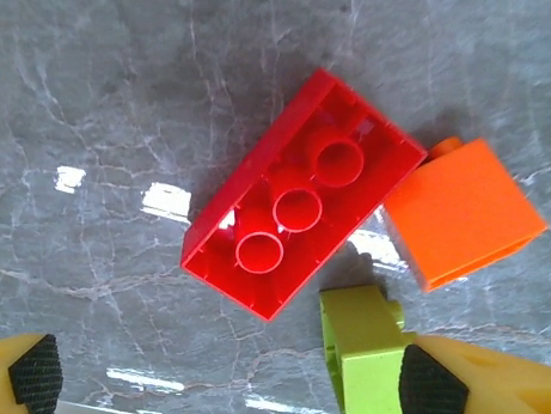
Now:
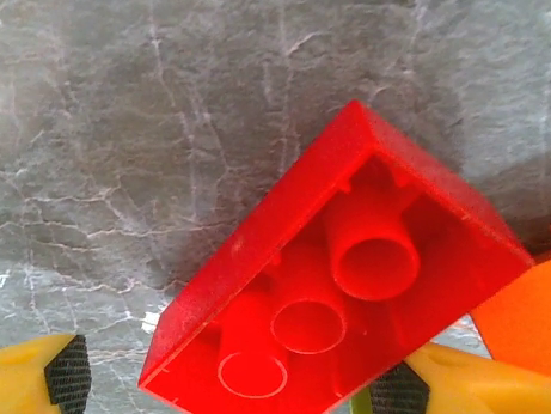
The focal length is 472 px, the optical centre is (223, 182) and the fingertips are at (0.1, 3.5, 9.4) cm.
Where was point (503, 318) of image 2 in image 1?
[405, 206]
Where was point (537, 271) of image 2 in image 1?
[425, 168]
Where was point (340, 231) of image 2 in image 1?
[315, 140]
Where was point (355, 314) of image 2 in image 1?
[326, 205]
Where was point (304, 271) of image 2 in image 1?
[292, 174]
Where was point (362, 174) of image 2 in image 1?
[328, 100]
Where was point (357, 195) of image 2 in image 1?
[325, 117]
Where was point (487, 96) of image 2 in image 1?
[396, 68]
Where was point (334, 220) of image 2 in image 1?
[310, 135]
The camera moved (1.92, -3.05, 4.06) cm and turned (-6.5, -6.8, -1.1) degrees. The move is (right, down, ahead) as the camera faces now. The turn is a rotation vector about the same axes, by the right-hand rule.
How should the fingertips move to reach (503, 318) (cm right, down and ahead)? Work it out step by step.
Match in image 1: (405, 206)
Lens distortion: small
With the camera's turn undone = (405, 206) rotated by (6.5, 6.8, 1.1) degrees = (473, 156)
Shift in y = 156 - 318 = -162 px
Pixels from centre = 156 - 182 = -26 px
Depth = (focal length * move down - pixels from centre * move ahead) / shift = (472 * (-3.05) - (-26) * 4.06) / (-162) = (-1439.6 - (-105.56)) / (-162) = -1334.04 / (-162) = 8.2 cm
Right of the camera = (x - centre x) * depth / focal length = (503 - 223) * 8.2 / 472 = 4.9 cm
Down from the camera = (y - centre y) * depth / focal length = (318 - 182) * 8.2 / 472 = 2.4 cm
From the fingertips = (right, down, depth) - fingertips = (4.9, 2.4, 8.2) - (0.1, 3.5, 9.4) = (4.8, -1.1, -1.2) cm
Would the fingertips close on that exact spot? maybe
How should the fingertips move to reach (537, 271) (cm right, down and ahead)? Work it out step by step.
Match in image 1: (425, 168)
Lens distortion: small
With the camera's turn undone = (425, 168) rotated by (6.5, 6.8, 1.1) degrees = (498, 116)
Shift in y = 116 - 271 = -155 px
Pixels from centre = 116 - 182 = -66 px
Depth = (focal length * move down - pixels from centre * move ahead) / shift = (472 * (-3.05) - (-66) * 4.06) / (-155) = (-1439.6 - (-267.96)) / (-155) = -1171.64 / (-155) = 7.6 cm
Right of the camera = (x - centre x) * depth / focal length = (537 - 223) * 7.6 / 472 = 5.1 cm
Down from the camera = (y - centre y) * depth / focal length = (271 - 182) * 7.6 / 472 = 1.4 cm
From the fingertips = (right, down, depth) - fingertips = (5.1, 1.4, 7.6) - (0.1, 3.5, 9.4) = (5.0, -2.1, -1.8) cm
Would the fingertips close on that exact spot? no
